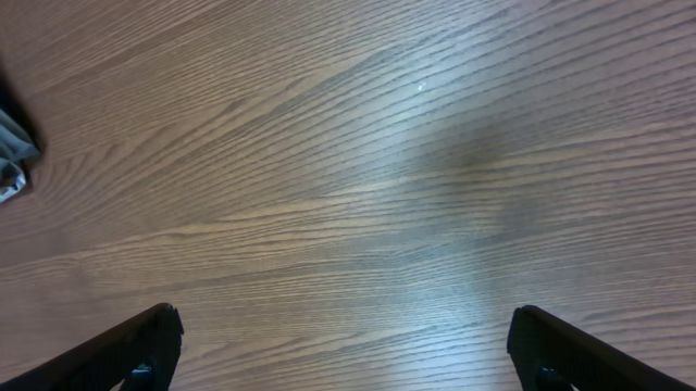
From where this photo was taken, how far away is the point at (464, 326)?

36.4 cm

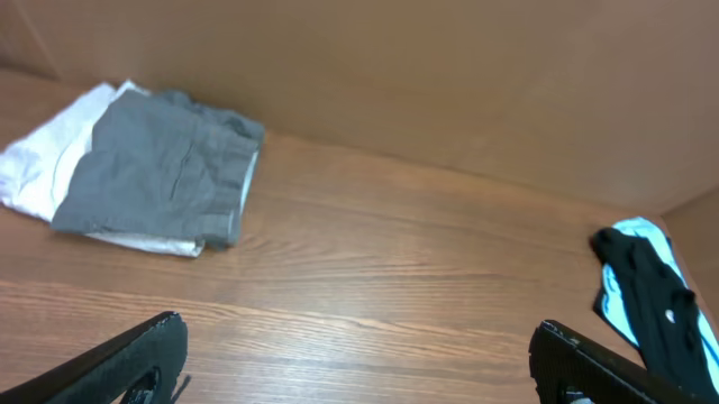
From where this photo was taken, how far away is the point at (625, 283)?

81.2 cm

